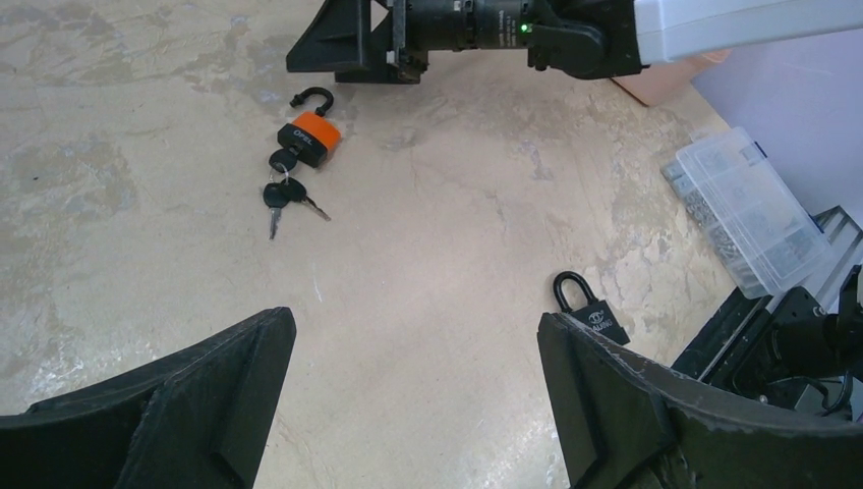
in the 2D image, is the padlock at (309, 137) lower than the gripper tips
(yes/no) no
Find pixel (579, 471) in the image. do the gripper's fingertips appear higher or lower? higher
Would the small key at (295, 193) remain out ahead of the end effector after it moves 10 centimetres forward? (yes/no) yes
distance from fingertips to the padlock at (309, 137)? 30.6 centimetres
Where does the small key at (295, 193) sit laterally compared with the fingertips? left: 12.1 centimetres
